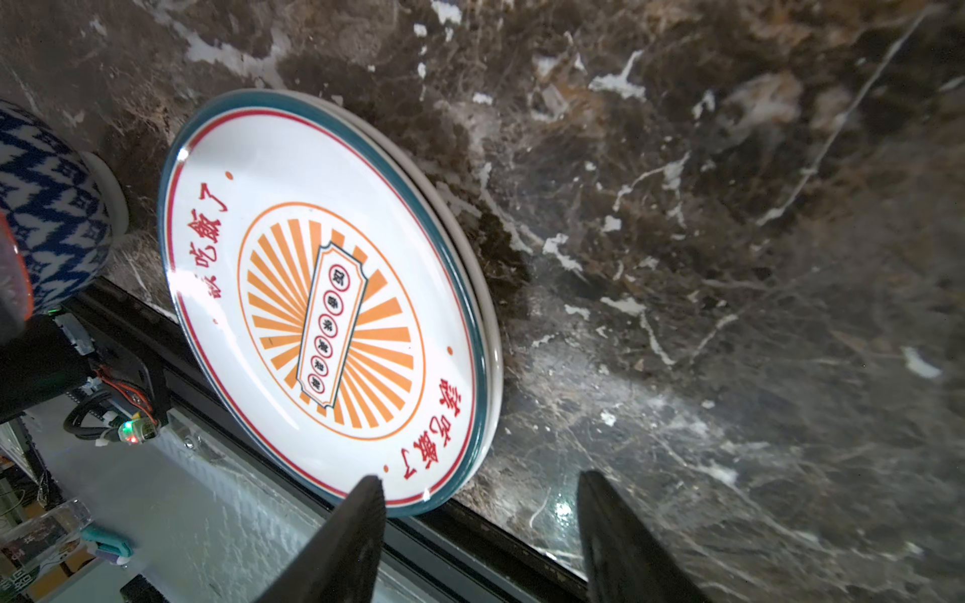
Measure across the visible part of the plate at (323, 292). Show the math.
Actual size ≈ 17.1 cm
Edge pixels: (200, 111), (450, 495)
Size in the image = √((450 - 200)² + (495 - 111)²) = 458 px
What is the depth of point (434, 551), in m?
0.201
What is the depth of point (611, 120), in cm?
9.8
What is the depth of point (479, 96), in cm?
11.0
